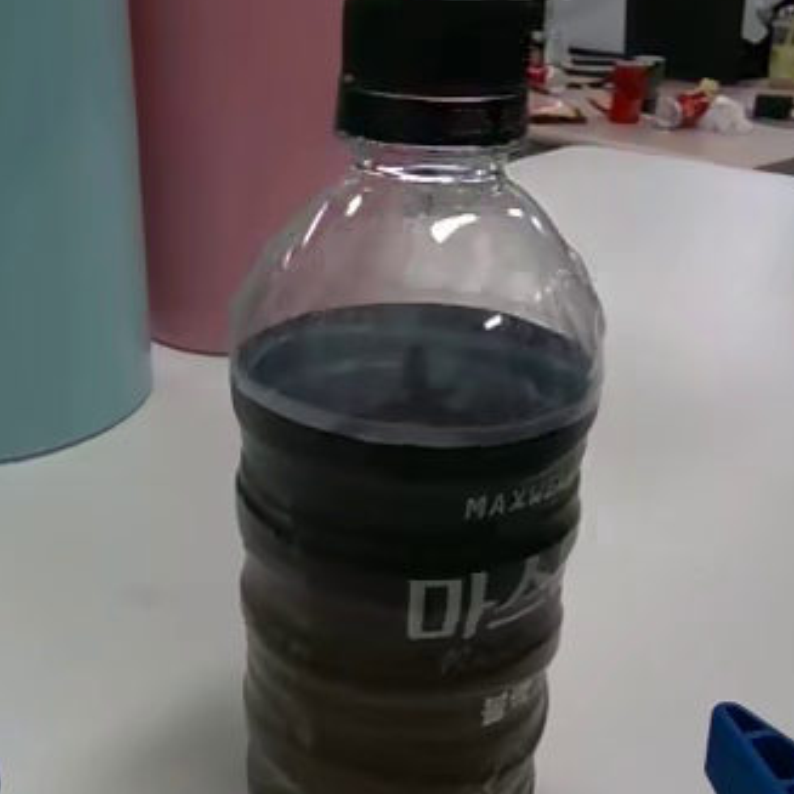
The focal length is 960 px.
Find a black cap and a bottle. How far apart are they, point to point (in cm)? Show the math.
Black cap: at (418, 64), depth ≈ 13.9 cm
Bottle: at (418, 394), depth ≈ 14.9 cm
Difference in the image plane ≈ 4.8 cm
Depth difference = 14.9 − 13.9 = 1.0 cm
Straight-line distance = √(difference in the image plane² + depth difference²) = √(4.8² + 1.0²) = 4.9 cm
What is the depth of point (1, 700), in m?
0.264
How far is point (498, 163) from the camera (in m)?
0.154
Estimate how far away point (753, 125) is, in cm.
171.8
